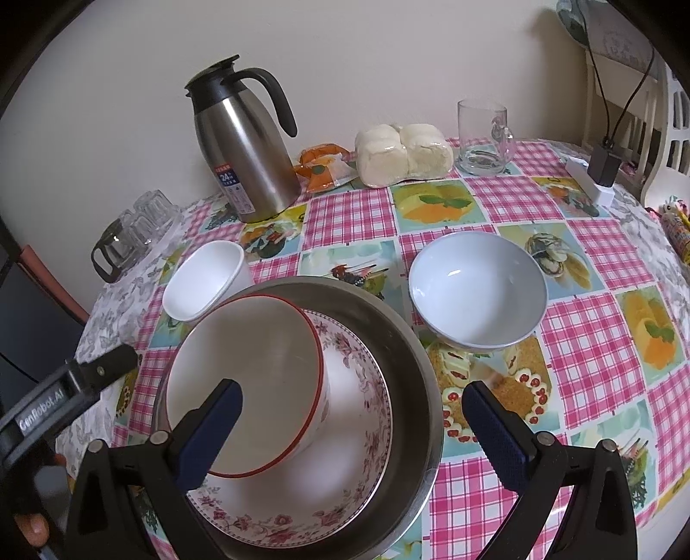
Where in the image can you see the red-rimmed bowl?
[246,384]

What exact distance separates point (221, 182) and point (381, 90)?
351 millimetres

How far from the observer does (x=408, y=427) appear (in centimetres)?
13.9

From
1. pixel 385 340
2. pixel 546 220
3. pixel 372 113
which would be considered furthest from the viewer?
pixel 372 113

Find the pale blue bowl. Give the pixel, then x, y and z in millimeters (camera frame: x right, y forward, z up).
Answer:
(477, 291), at (116, 223, 11)

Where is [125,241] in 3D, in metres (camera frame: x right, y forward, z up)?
(-0.534, 0.450, 0.149)

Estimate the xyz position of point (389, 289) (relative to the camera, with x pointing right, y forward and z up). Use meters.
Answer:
(0.040, 0.270, 0.015)

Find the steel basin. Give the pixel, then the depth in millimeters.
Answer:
(414, 345), 162 millimeters

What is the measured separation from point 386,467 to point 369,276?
0.20 meters

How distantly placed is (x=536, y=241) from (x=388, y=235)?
0.613ft

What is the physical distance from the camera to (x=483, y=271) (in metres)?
0.22

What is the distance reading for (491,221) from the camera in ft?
0.95

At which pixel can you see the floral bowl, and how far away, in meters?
[345,487], 0.140 meters

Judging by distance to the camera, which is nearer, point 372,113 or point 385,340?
point 385,340

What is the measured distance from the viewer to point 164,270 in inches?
15.96

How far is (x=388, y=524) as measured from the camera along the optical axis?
0.348 feet

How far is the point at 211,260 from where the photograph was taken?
11.96 inches

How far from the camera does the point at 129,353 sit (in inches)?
4.95

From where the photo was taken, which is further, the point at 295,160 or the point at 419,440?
the point at 295,160

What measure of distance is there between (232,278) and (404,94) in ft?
1.57

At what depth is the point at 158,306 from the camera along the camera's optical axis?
35.4cm
